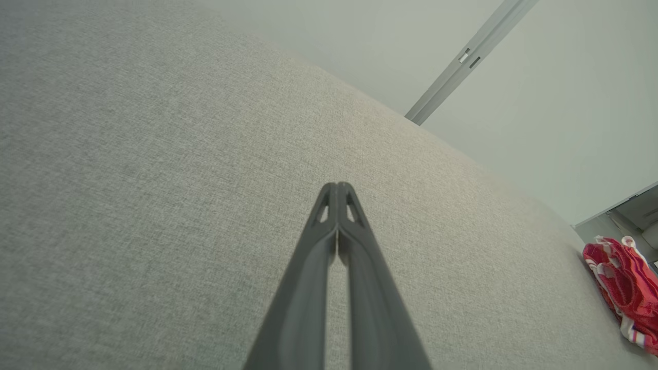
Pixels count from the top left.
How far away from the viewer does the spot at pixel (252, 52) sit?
It's about 0.315 m away.

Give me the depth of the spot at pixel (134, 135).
0.165 m or so.

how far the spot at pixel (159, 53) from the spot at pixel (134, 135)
About 0.112 m apart.

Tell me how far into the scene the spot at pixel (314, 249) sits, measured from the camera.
0.071 m.

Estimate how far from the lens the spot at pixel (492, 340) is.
Maybe 0.209 m.

